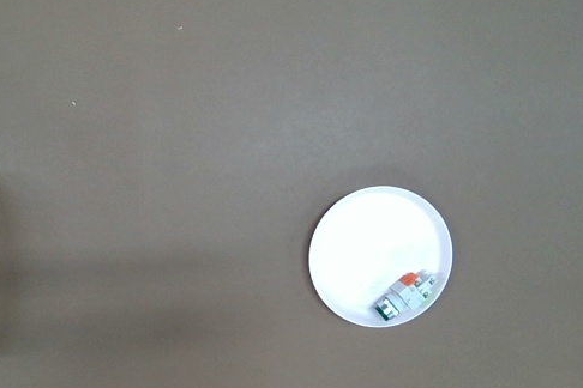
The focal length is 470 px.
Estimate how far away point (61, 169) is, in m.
0.612
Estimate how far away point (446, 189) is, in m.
0.602
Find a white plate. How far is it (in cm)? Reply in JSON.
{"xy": [383, 232], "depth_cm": 60.8}
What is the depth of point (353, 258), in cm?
61.2
